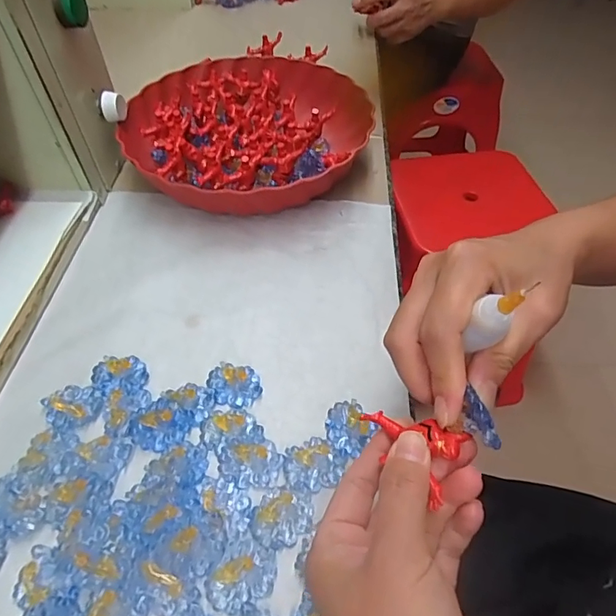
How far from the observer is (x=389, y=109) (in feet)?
3.589

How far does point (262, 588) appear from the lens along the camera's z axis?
0.237 metres

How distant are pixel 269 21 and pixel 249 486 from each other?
742 millimetres

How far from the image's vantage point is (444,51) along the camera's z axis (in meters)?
0.977

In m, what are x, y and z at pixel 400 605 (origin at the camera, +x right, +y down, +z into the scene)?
(0.030, 0.095, 0.146)

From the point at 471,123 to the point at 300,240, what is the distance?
92.3cm

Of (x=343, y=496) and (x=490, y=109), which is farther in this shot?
(x=490, y=109)

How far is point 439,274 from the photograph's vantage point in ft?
0.691

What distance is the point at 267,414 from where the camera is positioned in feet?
0.990

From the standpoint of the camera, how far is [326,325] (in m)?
0.345

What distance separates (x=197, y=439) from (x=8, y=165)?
0.983 feet

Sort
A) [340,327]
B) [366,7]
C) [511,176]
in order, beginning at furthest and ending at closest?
[511,176] → [366,7] → [340,327]

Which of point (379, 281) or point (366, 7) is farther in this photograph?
point (366, 7)

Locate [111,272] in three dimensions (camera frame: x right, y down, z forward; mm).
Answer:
(-163, -29, 381)

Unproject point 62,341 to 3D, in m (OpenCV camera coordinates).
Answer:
(-0.180, 0.025, 0.338)

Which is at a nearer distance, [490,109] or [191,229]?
[191,229]

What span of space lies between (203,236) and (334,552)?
0.298m

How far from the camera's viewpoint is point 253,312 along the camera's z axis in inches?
13.95

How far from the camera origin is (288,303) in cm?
36.0

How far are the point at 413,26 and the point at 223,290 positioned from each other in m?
0.542

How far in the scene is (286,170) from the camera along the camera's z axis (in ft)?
1.369

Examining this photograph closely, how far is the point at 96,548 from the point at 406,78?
3.488 feet

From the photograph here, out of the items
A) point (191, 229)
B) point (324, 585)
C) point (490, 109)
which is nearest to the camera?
point (324, 585)
